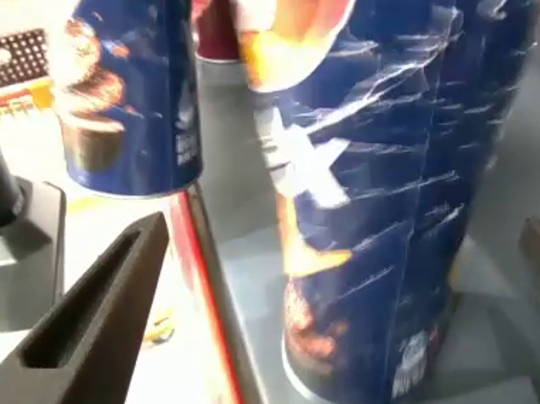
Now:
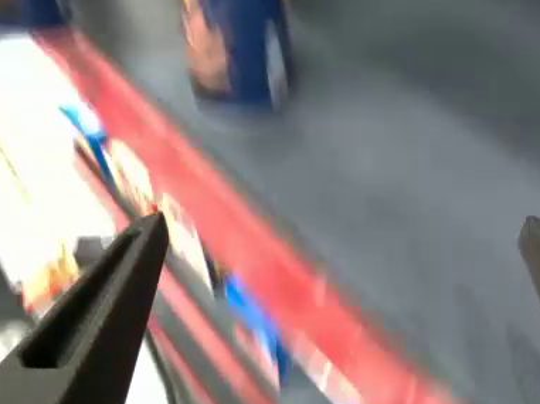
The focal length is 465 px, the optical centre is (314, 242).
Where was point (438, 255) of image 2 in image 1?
out of view
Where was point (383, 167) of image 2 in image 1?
out of view
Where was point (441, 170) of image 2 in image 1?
out of view
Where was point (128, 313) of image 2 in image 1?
on the gripper
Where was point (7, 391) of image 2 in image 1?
on the gripper
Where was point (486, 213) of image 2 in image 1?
out of view
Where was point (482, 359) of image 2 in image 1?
out of view
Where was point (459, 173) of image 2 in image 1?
out of view
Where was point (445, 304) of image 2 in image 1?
out of view
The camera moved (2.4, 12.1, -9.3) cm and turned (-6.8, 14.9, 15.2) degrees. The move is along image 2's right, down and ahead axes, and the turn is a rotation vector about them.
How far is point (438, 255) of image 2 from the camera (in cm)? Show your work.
Match in image 1: out of view, so can't triangulate
Depth ≈ 22.9 cm
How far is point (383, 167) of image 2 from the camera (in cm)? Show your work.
Match in image 1: out of view, so can't triangulate
Depth ≈ 26.4 cm
